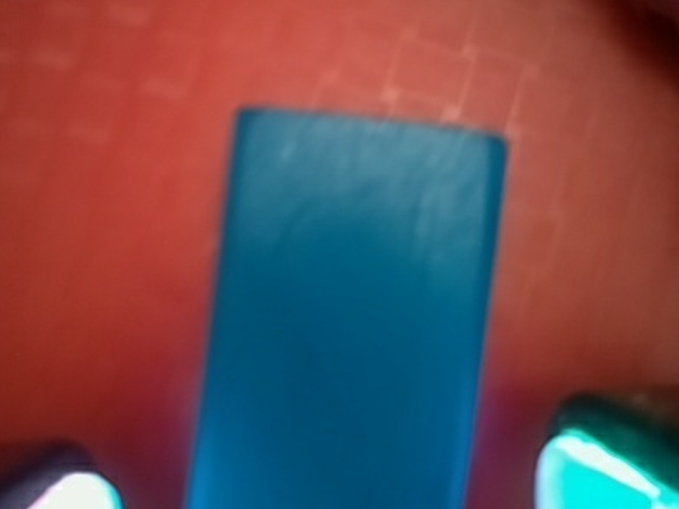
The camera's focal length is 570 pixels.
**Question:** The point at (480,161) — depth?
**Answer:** Depth: 0.072 m.

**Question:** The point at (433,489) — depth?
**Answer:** Depth: 0.072 m.

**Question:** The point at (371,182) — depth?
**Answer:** Depth: 0.072 m.

